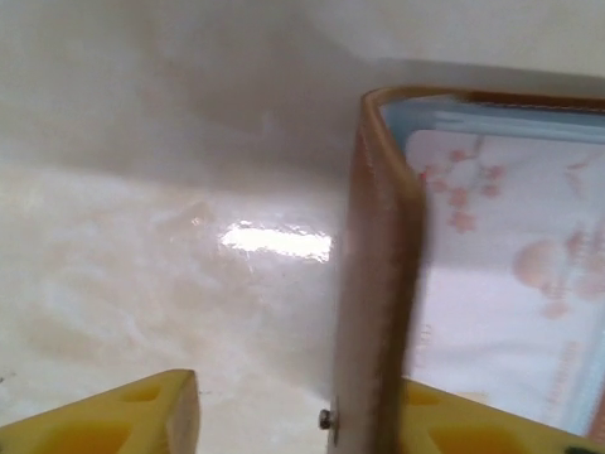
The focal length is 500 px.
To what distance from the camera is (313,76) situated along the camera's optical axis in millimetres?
122

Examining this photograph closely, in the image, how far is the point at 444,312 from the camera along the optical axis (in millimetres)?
144

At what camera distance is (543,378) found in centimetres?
15.2

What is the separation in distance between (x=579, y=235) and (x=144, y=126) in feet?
0.386

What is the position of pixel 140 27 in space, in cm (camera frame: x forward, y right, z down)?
(12.0, -4.0, -5.0)

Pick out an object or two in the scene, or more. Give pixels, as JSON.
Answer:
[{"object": "card holder", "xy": [376, 286]}]

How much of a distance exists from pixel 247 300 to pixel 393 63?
7.8 centimetres

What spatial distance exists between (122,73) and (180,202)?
3.7 centimetres

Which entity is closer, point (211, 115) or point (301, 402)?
point (211, 115)

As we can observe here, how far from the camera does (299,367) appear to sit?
0.158 m

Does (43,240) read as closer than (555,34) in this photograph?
No

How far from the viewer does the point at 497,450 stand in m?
0.072

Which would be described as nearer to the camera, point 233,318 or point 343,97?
point 343,97

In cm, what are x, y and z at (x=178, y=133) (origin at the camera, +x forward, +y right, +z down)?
(13.0, -3.3, -2.5)

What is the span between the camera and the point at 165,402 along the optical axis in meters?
0.076

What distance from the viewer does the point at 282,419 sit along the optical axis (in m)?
0.167

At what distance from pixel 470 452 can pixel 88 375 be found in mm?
134

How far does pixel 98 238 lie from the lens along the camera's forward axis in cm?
14.4
